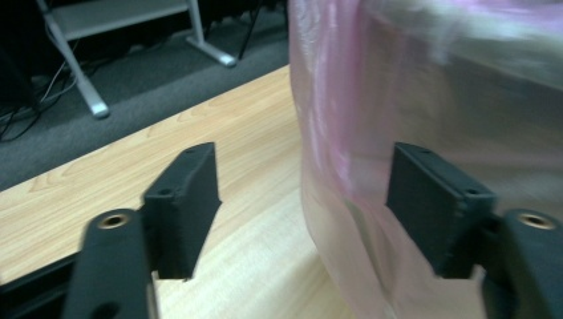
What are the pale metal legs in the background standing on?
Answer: They are standing on the dark grey floor.
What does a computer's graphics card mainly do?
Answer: It mainly processes and produces the images shown on the screen.
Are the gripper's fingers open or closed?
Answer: The gripper's fingers are open, with a gap between them.
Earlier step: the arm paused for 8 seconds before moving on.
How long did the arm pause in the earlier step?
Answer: 8 seconds
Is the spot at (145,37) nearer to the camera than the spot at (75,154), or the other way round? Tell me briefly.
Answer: The spot at (75,154).
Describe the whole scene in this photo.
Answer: Two dark gripper fingers reach over a light wood-grain surface. A pinkish, translucent sheet that looks like thin plastic fills much of the right side. In the background there is a dark grey floor with pale metal legs and some cables.
